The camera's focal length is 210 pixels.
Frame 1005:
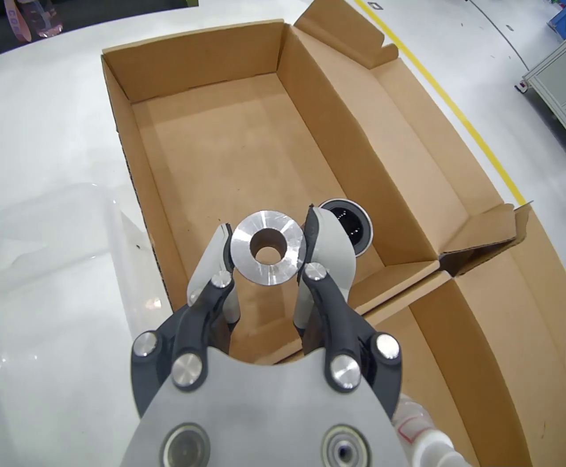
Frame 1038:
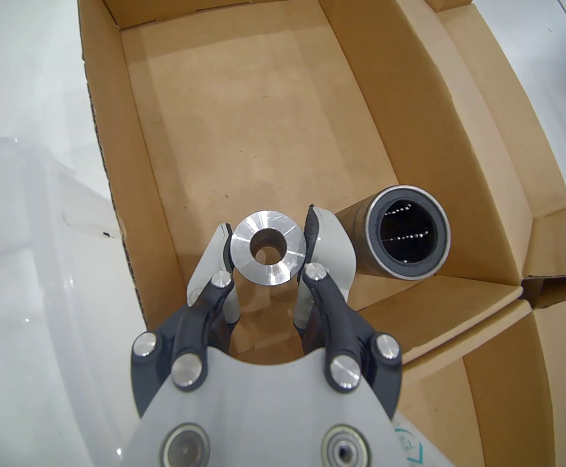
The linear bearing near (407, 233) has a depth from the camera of five inches.
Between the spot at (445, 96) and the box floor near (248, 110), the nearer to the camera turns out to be the spot at (445, 96).
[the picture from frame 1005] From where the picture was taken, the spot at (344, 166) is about ten inches away.
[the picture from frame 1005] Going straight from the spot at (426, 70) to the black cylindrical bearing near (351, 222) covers eighty inches.
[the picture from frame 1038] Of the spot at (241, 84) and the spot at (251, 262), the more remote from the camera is the spot at (241, 84).
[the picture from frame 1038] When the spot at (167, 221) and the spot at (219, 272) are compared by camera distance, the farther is the spot at (167, 221).
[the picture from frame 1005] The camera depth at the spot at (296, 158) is ten inches.
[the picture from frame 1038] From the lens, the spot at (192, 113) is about seven inches away.
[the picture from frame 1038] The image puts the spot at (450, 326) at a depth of four inches.
